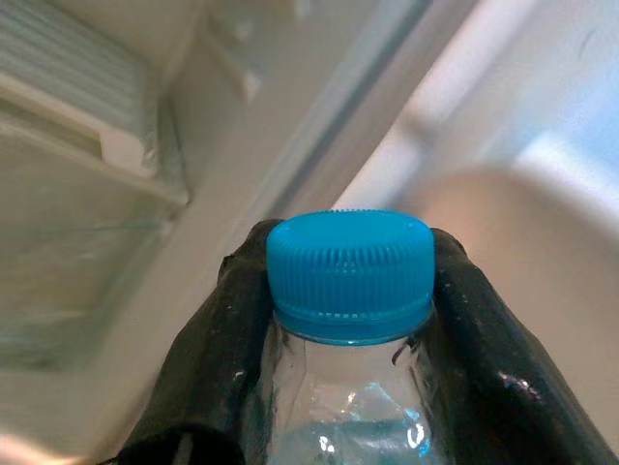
From where this photo was taken, how far away is the blue cap at x=349, y=261? Tell me briefly.
Answer:
The camera sees the blue cap at x=349, y=261 at a depth of 0.063 m.
Estimate depth: pixel x=284, y=193. Tell me briefly.
Answer:
Seen from the camera, pixel x=284, y=193 lies at a depth of 0.197 m.
Is it the case that pixel x=372, y=305 is closer to the camera than pixel x=97, y=235? Answer yes or no.
Answer:
Yes
What's the range from the camera to pixel x=402, y=297? Tell me briefly.
Answer:
Pixel x=402, y=297 has a depth from the camera of 0.064 m.
Checking: how far is the blue cap at x=349, y=261 from pixel x=284, y=193? Tell me briefly.
Answer:
The real-world distance between the blue cap at x=349, y=261 and pixel x=284, y=193 is approximately 0.138 m.
Which one is farther, camera-wise: pixel x=297, y=319 or pixel x=308, y=107? Tell me briefly.
Answer:
Comparing pixel x=308, y=107 and pixel x=297, y=319, the more distant object is pixel x=308, y=107.
How much distance separates the camera from pixel x=13, y=237? Tell me briefly.
Answer:
The distance between the lens and pixel x=13, y=237 is 0.280 m.
